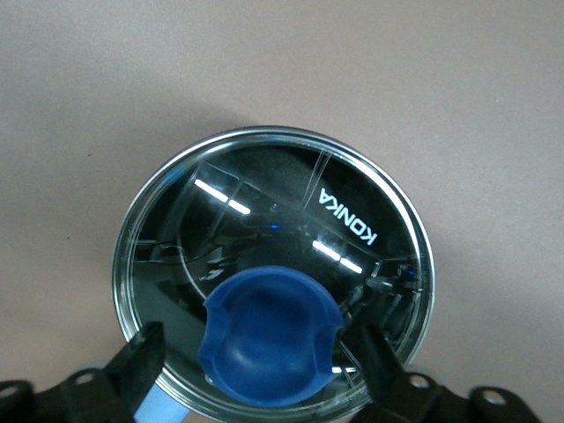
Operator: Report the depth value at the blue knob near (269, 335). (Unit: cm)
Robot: 15.3 cm
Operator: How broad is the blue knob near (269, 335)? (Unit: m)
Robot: 0.057 m
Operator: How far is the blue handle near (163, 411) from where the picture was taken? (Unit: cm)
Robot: 20.3 cm
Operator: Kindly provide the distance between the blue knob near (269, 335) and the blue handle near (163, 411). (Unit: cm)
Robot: 10.4 cm
